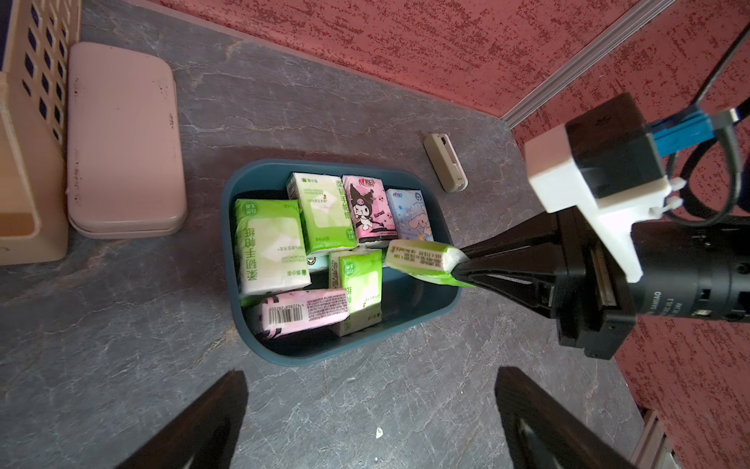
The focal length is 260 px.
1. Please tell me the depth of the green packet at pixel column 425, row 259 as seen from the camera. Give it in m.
0.219 m
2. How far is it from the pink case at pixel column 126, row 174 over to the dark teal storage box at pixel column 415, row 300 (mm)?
300 mm
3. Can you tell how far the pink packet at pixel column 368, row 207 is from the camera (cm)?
28.0 cm
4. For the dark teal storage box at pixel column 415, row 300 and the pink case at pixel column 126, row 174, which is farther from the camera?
the dark teal storage box
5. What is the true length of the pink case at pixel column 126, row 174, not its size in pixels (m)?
0.163 m
